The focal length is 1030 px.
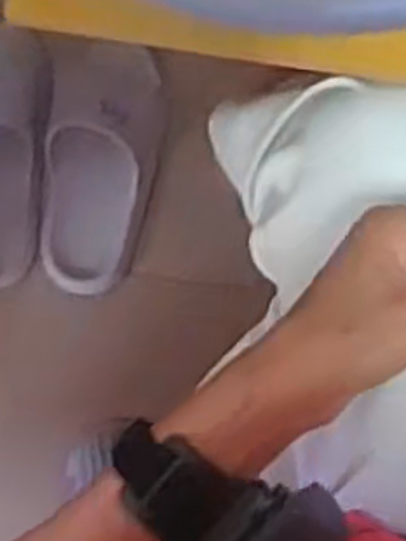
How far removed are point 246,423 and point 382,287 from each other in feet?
0.246

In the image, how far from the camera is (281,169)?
0.520 m

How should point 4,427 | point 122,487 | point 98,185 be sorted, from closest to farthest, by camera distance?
point 122,487 < point 98,185 < point 4,427

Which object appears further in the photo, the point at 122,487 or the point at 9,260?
the point at 9,260

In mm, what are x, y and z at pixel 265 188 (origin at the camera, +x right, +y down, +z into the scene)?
(32, -41, 534)

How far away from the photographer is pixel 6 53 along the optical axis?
2.987 ft

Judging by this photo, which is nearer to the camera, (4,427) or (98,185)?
(98,185)

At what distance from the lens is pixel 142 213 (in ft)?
3.054

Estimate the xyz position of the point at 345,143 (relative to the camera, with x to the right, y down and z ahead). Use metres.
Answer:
(0.063, -0.055, 0.463)

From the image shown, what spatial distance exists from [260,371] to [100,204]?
1.750 ft

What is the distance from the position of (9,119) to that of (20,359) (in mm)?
245

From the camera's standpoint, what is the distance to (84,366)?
1.030m

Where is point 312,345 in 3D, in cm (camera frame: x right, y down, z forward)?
(4.2, 2.9, 39.7)

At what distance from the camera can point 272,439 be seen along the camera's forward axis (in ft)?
1.308

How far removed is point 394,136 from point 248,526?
7.10 inches

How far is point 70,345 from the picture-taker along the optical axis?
3.352ft

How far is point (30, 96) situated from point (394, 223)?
559 mm

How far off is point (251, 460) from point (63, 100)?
0.572m

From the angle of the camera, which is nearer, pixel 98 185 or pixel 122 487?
pixel 122 487

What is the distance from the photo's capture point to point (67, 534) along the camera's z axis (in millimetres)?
391

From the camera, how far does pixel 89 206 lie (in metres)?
0.908

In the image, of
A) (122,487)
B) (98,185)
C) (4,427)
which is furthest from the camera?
(4,427)

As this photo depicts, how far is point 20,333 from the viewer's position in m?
1.000
